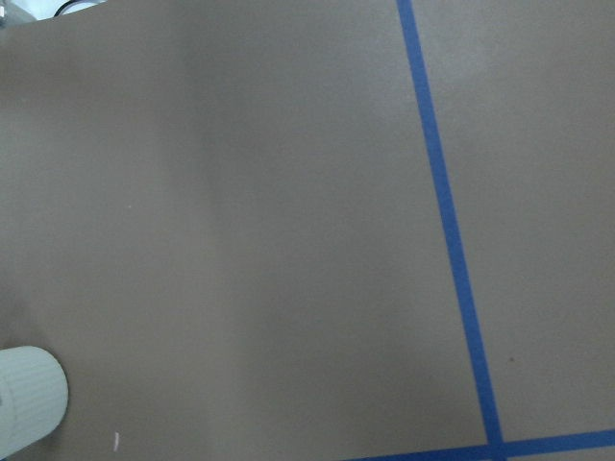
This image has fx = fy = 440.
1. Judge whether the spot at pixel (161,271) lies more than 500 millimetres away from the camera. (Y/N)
N
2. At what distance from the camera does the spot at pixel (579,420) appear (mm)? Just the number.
283
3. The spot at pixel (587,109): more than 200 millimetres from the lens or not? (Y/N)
Y
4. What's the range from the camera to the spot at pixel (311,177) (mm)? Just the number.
332
